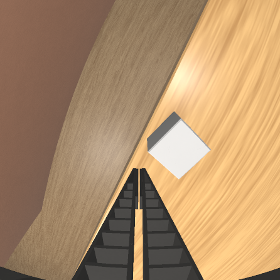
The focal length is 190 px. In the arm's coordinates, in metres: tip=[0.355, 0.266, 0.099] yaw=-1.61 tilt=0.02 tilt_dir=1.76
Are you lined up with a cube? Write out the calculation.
Cube: at (176, 145)
Spot straight below the gripper: (140, 146)
Error right in the picture ≈ 0.030 m
Error up in the picture ≈ 0.014 m
Picture right, in the arm's axes = (cos(yaw), sin(yaw)) = (cos(-1.61), sin(-1.61)) = (-0.039, -0.999)
Picture up, in the arm's axes = (-sin(yaw), cos(yaw)) = (0.999, -0.039)
Move = error right · picture right + error up · picture up = 0.030 · (-0.039, -0.999) + 0.014 · (0.999, -0.039) = (0.013, -0.031) m
Goal = tip + move = (0.355, 0.266) + (0.013, -0.031) = (0.368, 0.235) m
Distance to move = √(0.013² + (-0.031)²) = 0.034 m
Lined up (within 0.02 m)? 0.034 ≥ 0.02, so no
